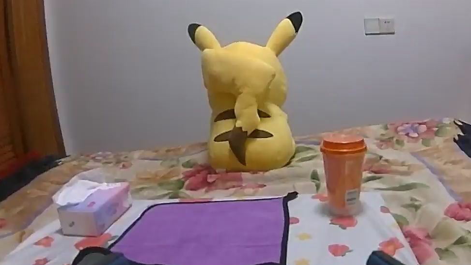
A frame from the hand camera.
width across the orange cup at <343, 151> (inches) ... 2.5
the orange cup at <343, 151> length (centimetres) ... 13.9
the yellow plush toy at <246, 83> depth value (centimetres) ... 87.4
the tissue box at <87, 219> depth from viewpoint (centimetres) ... 60.5
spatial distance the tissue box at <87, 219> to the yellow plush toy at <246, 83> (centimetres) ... 49.9
